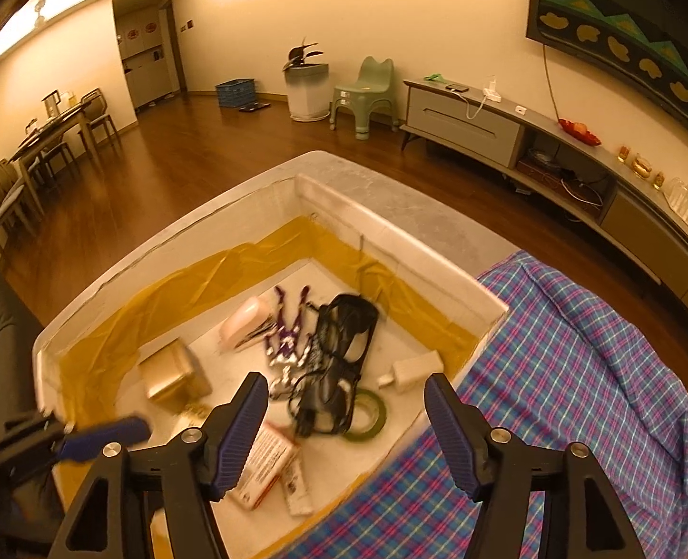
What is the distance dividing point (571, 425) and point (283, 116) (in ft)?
8.33

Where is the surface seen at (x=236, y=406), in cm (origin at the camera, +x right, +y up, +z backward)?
(-3.5, -4.1, -8.4)

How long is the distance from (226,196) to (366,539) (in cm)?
52.2

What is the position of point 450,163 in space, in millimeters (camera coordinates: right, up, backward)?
(601, 668, -1505)

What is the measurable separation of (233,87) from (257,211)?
9.943 ft

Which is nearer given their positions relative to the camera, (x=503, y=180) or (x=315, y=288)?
(x=315, y=288)

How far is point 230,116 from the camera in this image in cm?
229.5

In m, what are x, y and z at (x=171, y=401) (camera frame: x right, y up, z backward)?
(-0.156, -0.106, -0.214)

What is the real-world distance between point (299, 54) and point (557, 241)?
203.4 cm

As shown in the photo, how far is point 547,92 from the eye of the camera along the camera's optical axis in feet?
3.17

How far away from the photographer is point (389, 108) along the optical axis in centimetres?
168.6

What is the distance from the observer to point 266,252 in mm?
297

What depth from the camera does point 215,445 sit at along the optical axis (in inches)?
2.58

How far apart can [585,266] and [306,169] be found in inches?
48.97

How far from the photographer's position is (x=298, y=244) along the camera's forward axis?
32.1 cm

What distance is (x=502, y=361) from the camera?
261 mm

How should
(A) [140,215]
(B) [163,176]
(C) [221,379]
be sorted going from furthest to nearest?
(B) [163,176] > (A) [140,215] > (C) [221,379]

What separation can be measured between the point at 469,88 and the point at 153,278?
1679 mm

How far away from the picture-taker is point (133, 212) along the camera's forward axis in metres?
1.34

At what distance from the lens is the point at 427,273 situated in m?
0.20

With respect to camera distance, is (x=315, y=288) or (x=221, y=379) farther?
(x=315, y=288)

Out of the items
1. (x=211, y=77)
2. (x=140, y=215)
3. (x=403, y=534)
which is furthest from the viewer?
(x=211, y=77)

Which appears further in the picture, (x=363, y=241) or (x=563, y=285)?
(x=563, y=285)
